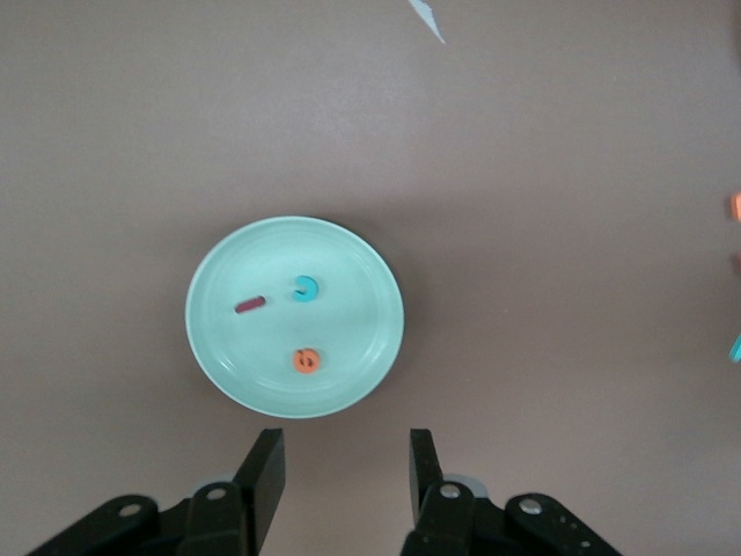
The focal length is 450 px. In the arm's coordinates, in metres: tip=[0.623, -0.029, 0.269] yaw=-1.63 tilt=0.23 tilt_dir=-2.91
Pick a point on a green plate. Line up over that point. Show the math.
Green plate: pixel (351, 323)
Where the gripper would land: (343, 262)
Offset right in the image ≈ 0.006 m
Offset up in the image ≈ -0.062 m
Image right, in the arm's axes = (cos(yaw), sin(yaw)) = (cos(-1.63), sin(-1.63)) = (-0.059, -0.998)
Image up, in the arm's axes = (-sin(yaw), cos(yaw)) = (0.998, -0.059)
Move = offset right · image right + offset up · image up = 0.006 · (-0.059, -0.998) + (-0.062) · (0.998, -0.059) = (-0.062, -0.002) m
Goal = tip + move = (0.623, -0.029) + (-0.062, -0.002) = (0.561, -0.031) m
Distance to move = √((-0.062)² + (-0.002)²) = 0.062 m
Lined up already (within 0.02 m)? 0.062 ≥ 0.02, so no
